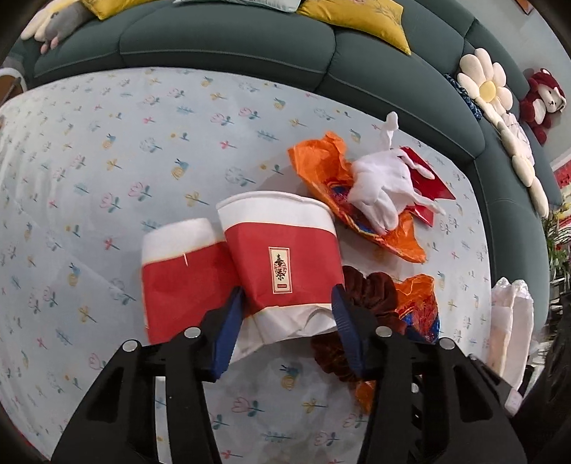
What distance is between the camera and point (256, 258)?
0.12 meters

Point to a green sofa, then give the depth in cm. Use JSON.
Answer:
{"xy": [228, 44], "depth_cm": 43.5}

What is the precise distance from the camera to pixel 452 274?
21.1 cm

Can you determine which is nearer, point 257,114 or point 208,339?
point 208,339

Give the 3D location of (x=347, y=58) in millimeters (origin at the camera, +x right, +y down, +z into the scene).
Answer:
(174, -488, 469)

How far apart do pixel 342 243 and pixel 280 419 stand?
158mm

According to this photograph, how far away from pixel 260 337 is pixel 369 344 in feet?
0.22

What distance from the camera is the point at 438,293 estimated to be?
0.645ft

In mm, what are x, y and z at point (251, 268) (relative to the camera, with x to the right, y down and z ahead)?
(-18, 20, 116)

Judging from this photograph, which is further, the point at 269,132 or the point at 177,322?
the point at 269,132

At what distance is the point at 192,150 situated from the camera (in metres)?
0.18

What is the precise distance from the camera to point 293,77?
0.54 m

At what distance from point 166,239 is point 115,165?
4.88 inches

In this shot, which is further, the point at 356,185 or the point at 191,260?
the point at 356,185

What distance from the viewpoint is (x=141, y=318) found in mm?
128

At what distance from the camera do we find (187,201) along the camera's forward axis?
0.17 metres

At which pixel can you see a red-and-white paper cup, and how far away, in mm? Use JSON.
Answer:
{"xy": [282, 250], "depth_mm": 127}

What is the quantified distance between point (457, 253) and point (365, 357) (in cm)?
25.3

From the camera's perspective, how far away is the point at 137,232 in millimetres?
147
